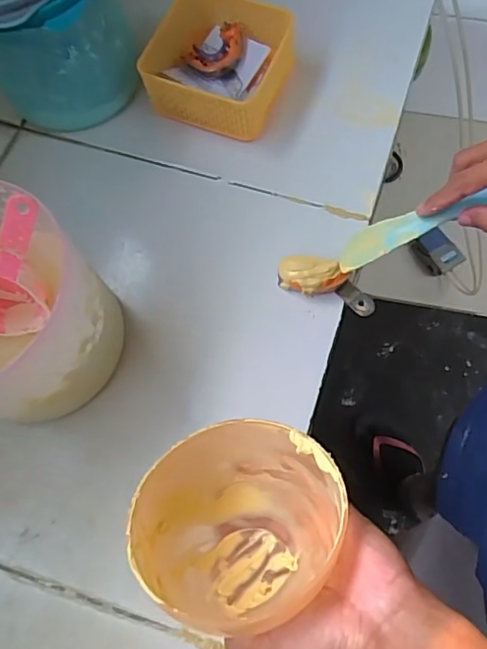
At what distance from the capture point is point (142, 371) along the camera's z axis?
1.709 ft

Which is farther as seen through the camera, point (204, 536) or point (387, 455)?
point (387, 455)

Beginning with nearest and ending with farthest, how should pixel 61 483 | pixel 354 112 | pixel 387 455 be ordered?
pixel 61 483 → pixel 354 112 → pixel 387 455

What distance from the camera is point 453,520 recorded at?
40.6 cm

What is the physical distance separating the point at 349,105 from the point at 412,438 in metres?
0.867

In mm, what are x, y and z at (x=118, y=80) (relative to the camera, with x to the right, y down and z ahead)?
(-131, -261, 573)

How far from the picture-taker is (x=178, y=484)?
1.147 feet

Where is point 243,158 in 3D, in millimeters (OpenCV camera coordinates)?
(1, -179, 570)

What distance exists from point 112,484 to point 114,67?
0.414 meters

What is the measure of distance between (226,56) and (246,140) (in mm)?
94

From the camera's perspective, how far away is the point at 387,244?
431mm

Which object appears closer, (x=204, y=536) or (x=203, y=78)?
(x=204, y=536)

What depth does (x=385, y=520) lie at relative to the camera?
1.209 m

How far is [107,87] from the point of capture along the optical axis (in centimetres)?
56.2

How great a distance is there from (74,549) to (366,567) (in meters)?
0.274

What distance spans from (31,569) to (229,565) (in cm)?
20.0

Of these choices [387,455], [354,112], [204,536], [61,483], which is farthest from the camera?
[387,455]

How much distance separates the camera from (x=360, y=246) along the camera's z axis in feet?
1.446

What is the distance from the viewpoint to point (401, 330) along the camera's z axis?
132.7 centimetres

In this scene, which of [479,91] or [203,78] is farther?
[479,91]

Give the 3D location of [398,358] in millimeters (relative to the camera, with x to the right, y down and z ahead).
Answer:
(388, 83, 1305)

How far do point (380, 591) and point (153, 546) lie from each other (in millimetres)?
133

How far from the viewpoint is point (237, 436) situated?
355 mm
